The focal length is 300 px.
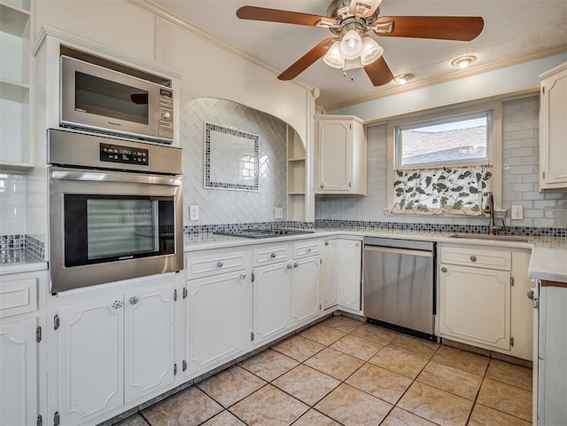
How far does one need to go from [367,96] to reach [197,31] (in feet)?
7.08

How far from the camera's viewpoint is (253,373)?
2.12 m

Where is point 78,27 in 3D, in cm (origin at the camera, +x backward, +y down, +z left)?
(-165, -103, 113)

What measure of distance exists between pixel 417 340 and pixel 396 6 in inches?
105

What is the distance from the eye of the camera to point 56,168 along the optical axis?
1.35 m

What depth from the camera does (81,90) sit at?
1.44 metres

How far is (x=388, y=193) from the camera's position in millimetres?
3488

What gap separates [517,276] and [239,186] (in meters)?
2.42

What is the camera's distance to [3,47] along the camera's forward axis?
1.63 m

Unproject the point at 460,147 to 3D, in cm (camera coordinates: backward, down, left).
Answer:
(-305, -67, -181)

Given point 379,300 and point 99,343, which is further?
point 379,300

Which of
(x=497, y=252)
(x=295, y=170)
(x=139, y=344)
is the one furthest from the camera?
(x=295, y=170)

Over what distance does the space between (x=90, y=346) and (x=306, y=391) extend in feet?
4.22

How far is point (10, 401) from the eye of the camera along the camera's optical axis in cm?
125

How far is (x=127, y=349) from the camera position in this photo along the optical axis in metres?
1.57

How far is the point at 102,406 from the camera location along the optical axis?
1.50m

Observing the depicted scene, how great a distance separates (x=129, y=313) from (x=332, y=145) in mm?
2646

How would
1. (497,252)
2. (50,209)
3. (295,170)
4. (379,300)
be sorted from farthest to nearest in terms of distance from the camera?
(295,170) → (379,300) → (497,252) → (50,209)

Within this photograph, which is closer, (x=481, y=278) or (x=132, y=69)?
(x=132, y=69)

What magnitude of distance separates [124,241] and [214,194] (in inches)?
49.1

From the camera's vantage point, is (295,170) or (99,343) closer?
(99,343)

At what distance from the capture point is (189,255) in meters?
1.86

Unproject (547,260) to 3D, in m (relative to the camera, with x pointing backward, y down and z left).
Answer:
(-1.40, 0.22, -1.24)
